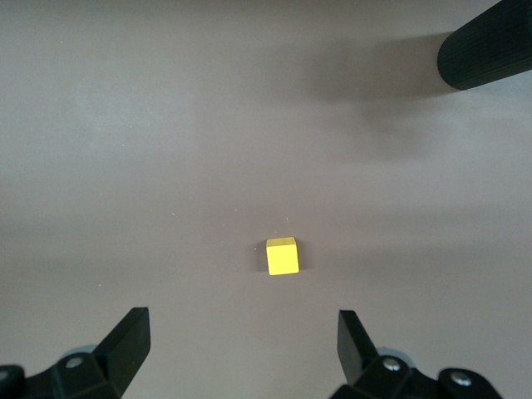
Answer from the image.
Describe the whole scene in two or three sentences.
A yellow block rests near the middle of a smooth, greyish surface, casting soft shadows to either side. Two black gripper fingers reach in from the bottom left and bottom right. A dark, ridged cylindrical object is partly visible in the top right corner, with a shadow stretching to its left.
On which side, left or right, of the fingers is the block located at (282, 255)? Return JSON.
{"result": "right"}
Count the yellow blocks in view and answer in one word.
One
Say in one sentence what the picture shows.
A small yellow block sits on a plain grey surface, with two black gripper fingers at the bottom and a dark cylindrical object in the top right corner.
